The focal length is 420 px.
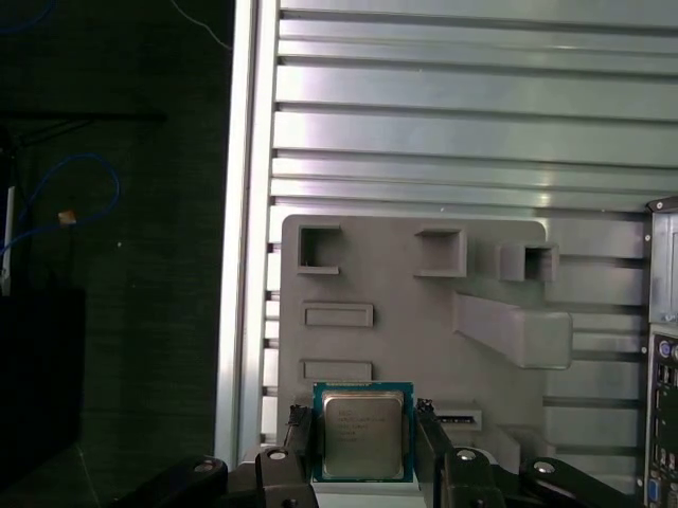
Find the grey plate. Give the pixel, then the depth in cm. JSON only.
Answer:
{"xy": [424, 349], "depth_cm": 34.4}

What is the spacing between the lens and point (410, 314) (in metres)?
0.344

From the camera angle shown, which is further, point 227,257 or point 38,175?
point 38,175

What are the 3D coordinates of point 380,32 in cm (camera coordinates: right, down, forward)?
(3.5, -19.4, 35.5)

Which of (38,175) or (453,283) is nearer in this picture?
(453,283)

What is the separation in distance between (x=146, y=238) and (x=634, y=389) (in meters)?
1.190

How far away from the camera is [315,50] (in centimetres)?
35.4

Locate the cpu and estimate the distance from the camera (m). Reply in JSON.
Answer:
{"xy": [363, 434], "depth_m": 0.143}

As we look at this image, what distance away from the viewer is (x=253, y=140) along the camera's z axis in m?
0.353

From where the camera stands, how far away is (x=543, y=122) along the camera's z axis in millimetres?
354

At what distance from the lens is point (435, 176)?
35.4 centimetres

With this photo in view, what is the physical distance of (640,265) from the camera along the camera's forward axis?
353 millimetres

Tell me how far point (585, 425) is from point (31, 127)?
143.8 cm

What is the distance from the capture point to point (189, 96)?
121.3cm

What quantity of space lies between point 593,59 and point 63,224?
4.368 feet

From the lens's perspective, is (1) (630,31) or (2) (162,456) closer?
(1) (630,31)

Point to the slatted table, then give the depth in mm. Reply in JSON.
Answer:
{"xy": [476, 127], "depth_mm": 354}

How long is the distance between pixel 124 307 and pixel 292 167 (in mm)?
1048

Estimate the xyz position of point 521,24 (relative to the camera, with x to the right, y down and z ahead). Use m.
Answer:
(0.156, -0.201, 0.355)

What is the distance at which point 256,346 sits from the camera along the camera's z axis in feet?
1.151
